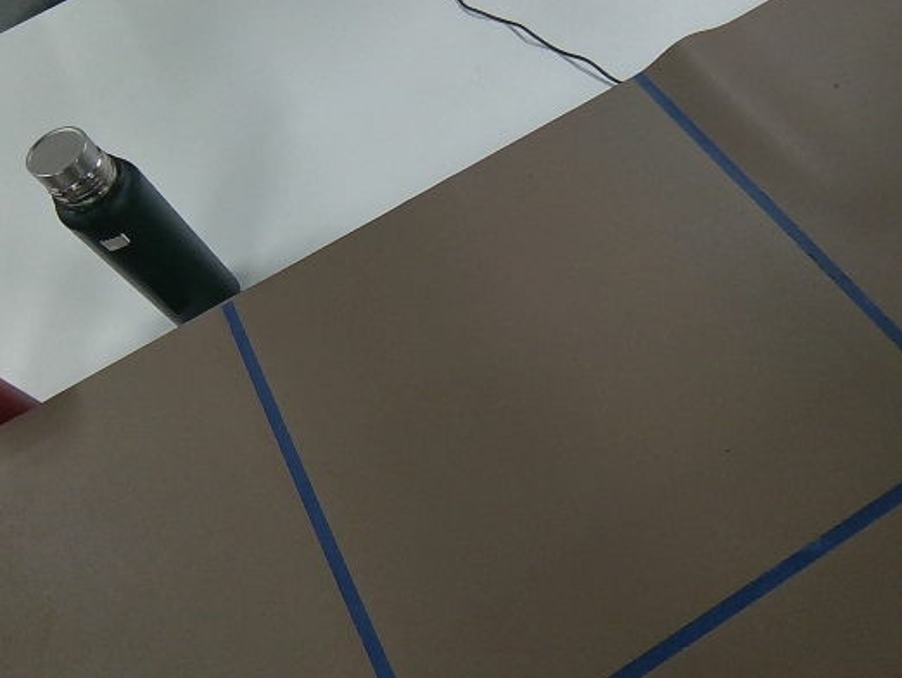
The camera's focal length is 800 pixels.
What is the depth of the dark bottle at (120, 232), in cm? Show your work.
Physical span ≈ 6.8 cm
Edge pixels: (98, 255), (159, 194)
Span in the image = sqrt((159 - 98)^2 + (255 - 194)^2) = 86 px
Distance from the camera = focal length * physical span / span in the image = 800 * 6.8 / 86 = 63.3 cm
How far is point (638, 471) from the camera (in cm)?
53.4
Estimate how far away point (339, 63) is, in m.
0.93
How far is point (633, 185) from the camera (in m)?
0.65
